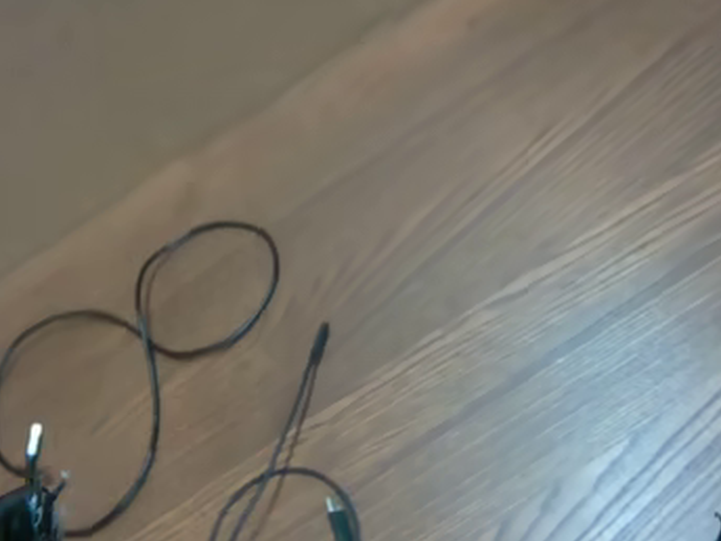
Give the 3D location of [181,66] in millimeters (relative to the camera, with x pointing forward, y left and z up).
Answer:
(736, 189, 216)

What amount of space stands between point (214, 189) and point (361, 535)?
0.413 m

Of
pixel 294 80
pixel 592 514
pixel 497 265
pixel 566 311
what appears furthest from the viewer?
pixel 294 80

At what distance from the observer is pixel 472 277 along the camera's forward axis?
612 millimetres

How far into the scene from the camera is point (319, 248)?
2.240 ft

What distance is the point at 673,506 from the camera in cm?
47.2

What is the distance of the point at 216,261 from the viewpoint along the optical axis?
71.9 cm

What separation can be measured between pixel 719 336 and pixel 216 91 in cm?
57.1

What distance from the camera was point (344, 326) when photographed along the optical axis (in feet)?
2.071

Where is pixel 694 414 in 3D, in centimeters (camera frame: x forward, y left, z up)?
(49.6, -25.2, -10.8)

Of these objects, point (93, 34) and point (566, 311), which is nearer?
point (566, 311)

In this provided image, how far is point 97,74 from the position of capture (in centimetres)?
70.5

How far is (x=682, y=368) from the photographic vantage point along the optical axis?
51.5 centimetres

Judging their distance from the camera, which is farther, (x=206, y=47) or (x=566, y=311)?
(x=206, y=47)

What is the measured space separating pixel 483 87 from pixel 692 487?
0.438 m

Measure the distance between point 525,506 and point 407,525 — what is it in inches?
3.65

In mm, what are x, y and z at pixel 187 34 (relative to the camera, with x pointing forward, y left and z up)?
(716, 177, 243)

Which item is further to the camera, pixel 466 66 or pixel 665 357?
pixel 466 66

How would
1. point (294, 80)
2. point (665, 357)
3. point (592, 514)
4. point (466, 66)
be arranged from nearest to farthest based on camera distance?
point (592, 514) < point (665, 357) < point (466, 66) < point (294, 80)

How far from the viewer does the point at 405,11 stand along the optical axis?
804 mm

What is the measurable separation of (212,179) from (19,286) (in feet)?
0.838

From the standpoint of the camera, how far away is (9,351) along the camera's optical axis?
75.5cm

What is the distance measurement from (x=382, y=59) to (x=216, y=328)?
0.355 m
